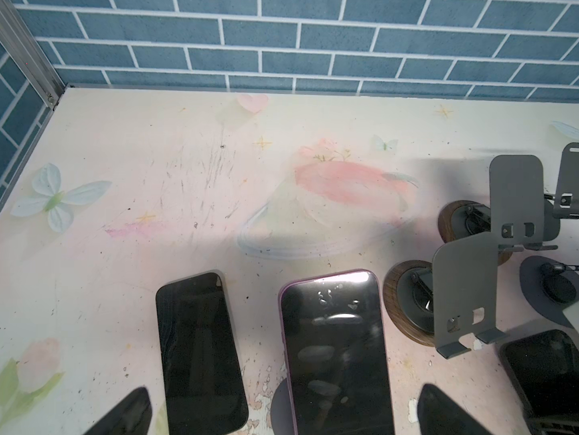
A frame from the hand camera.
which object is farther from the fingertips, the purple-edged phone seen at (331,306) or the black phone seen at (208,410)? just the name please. The black phone.
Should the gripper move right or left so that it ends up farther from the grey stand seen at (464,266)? Left.
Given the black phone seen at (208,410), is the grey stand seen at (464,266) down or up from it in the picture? Up.
